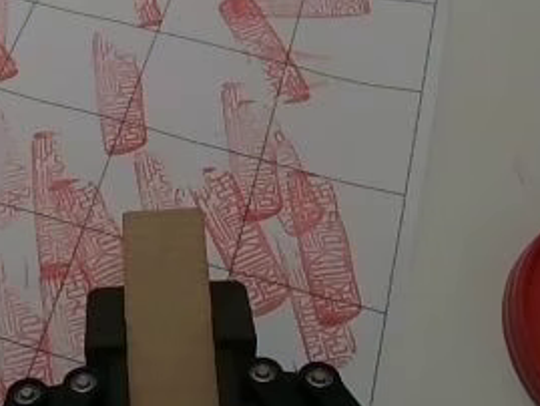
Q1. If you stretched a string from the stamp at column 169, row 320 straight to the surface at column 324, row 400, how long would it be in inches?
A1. 1.3

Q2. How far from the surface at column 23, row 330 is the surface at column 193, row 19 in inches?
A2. 4.0

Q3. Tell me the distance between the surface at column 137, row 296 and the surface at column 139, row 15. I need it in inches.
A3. 4.0

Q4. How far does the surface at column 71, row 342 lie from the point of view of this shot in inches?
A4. 7.5

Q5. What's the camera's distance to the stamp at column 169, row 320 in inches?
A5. 6.4

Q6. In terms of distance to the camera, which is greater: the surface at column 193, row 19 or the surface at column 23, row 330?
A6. surface at column 193, row 19

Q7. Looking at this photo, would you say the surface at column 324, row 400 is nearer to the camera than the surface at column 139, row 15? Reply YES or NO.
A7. YES

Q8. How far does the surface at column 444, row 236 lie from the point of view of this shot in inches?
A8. 8.6

